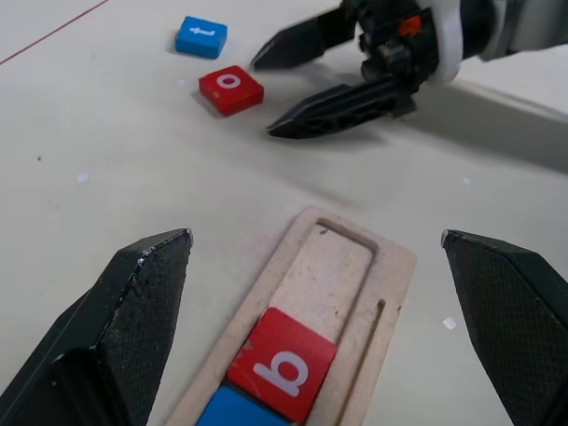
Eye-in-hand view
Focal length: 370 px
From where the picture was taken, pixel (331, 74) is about 26 centimeters away.
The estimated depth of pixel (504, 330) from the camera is 7 centimeters.
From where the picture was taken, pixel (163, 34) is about 25 centimeters away.
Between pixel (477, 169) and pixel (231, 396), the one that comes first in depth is pixel (231, 396).
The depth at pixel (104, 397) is 6 centimeters.
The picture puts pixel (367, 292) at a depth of 16 centimeters.
